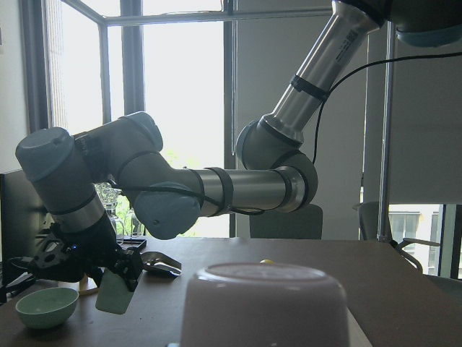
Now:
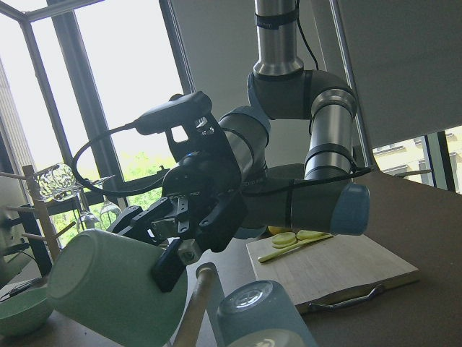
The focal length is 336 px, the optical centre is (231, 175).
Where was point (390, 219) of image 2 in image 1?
[385, 310]
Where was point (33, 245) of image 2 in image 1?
hidden
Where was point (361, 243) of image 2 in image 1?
[353, 332]
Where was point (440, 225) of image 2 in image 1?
[427, 333]
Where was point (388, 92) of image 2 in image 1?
[418, 153]
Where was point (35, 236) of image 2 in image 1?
hidden
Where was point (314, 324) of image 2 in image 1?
out of view
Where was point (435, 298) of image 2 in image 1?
out of view
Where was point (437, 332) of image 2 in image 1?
out of view
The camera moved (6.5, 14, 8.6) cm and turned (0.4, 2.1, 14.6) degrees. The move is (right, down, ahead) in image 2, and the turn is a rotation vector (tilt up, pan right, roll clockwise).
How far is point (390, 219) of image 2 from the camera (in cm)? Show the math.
In image 1: (385, 310)
Lens distortion: small
Without the rotation = (385, 310) rotated by (-0.4, -2.1, -14.6) degrees = (399, 269)
Parallax in y = 269 - 219 = 50 px
Pixels from centre = 269 - 175 = 94 px
Depth = (focal length · move down - pixels from centre · move ahead) / parallax = (336 · 14 - 94 · 8.6) / 50 = (4704 - 808.4) / 50 = 3895.6 / 50 = 77.9 cm
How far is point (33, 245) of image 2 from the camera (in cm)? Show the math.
In image 1: hidden, so can't triangulate
Depth by eye ≈ 108.6 cm
